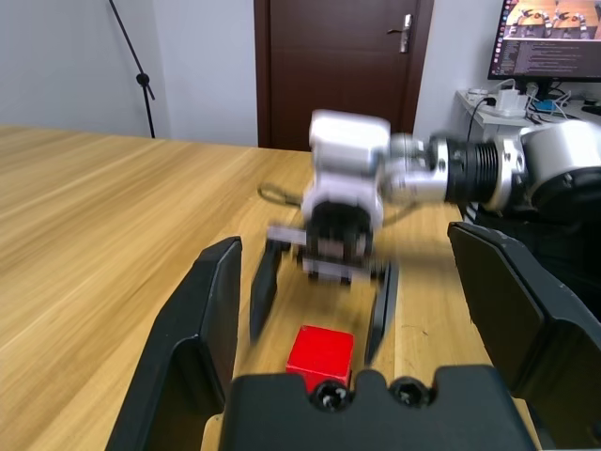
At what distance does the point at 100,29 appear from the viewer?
1.47 m

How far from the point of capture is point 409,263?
415mm

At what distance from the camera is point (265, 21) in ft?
5.72

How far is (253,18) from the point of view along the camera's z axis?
69.05 inches

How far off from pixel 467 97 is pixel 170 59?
1.47m

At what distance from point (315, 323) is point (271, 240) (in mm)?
91

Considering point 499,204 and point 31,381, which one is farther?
point 499,204

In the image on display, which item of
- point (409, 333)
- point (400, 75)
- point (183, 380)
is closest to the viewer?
point (183, 380)

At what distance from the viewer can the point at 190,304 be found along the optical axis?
0.08m

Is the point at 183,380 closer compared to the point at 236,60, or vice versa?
the point at 183,380

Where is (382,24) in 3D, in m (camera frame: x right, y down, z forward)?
(0.364, -0.916, 1.665)

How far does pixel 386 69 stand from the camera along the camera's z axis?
5.734ft

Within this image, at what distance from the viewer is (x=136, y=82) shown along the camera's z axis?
1.76 m

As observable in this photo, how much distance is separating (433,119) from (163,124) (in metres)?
1.42

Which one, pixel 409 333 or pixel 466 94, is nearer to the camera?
pixel 409 333

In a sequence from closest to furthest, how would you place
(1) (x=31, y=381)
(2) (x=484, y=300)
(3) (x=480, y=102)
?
1. (2) (x=484, y=300)
2. (1) (x=31, y=381)
3. (3) (x=480, y=102)

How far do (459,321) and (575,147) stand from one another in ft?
0.57

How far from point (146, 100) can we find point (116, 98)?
0.18 metres

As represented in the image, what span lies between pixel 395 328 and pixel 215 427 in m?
0.17

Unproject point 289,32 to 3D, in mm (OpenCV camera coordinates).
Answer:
(-58, -927, 1753)

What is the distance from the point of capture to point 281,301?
1.149 ft

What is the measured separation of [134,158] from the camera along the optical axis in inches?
27.25

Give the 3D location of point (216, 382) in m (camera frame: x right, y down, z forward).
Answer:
(-0.018, 0.033, 0.079)
